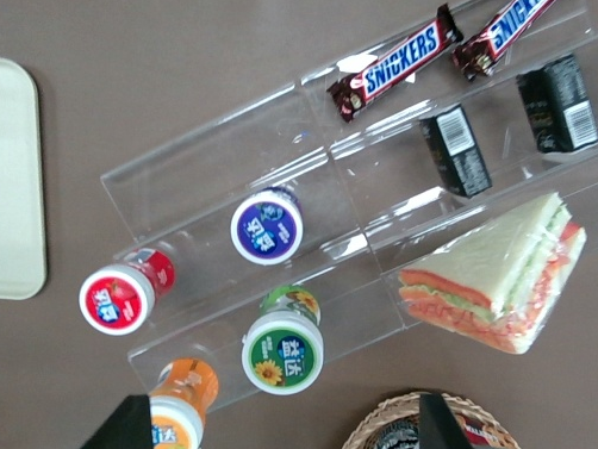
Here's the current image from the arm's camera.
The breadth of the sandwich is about 131 millimetres.
